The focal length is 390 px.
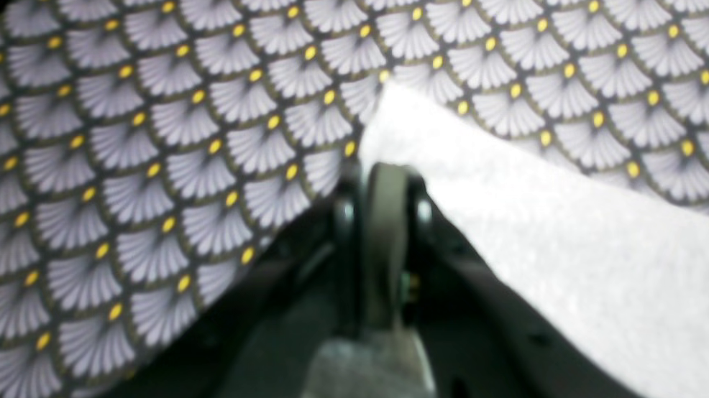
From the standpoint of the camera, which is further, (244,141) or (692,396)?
(244,141)

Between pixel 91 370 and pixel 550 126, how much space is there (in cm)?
21.8

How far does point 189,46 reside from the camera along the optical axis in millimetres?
196

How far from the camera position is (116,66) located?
0.196 metres

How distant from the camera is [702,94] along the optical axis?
173 millimetres

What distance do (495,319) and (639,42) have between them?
0.624ft

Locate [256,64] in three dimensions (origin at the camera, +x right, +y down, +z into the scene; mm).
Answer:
(-46, -64, 191)

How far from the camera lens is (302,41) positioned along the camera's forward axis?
193 mm

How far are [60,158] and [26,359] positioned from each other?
0.087 metres

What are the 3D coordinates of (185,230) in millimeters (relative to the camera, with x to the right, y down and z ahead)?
(-72, 14, 170)

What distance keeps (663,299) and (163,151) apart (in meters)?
0.214

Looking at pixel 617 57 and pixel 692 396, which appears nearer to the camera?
pixel 692 396

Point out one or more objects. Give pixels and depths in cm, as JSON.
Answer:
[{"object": "fabric", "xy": [587, 240], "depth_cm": 14.6}]

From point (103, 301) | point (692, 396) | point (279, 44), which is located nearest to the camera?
point (692, 396)

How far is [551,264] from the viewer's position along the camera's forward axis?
0.473ft

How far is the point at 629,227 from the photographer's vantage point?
150 mm

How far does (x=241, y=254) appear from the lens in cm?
16.5

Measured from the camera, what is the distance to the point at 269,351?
0.068 m
